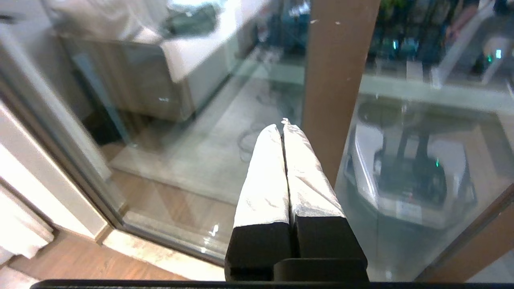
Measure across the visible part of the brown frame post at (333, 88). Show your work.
Physical span ≈ 7.4 cm
Edge pixels: (305, 84), (357, 93)
Span in pixels = √((357 − 305)² + (93 − 84)²) = 53 px
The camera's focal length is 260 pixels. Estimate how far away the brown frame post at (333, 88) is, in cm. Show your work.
Depth = focal length × physical span ÷ span in pixels = 260 × 7.4 ÷ 53 = 36.3 cm
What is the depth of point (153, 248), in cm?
122.2
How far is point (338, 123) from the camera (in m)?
0.408
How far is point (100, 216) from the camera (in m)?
1.224
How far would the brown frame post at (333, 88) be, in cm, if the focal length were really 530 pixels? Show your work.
Depth = focal length × physical span ÷ span in pixels = 530 × 7.4 ÷ 53 = 74.0 cm
